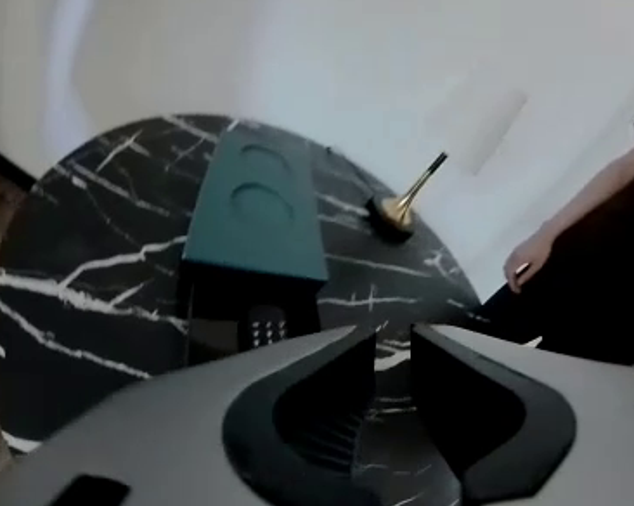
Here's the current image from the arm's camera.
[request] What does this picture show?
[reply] A gripper's dark jaws reach toward a round black table with white veins, which holds a teal box-like object and a small gold and black item, while a person's arm is visible at the right.
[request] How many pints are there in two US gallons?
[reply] There are 16 pints in two US gallons.
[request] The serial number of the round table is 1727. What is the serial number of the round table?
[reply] 1727
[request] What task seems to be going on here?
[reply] Probably manipulating objects on a table
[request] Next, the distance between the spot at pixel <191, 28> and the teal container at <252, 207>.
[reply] Roughly 50.7 cm in a straight line.
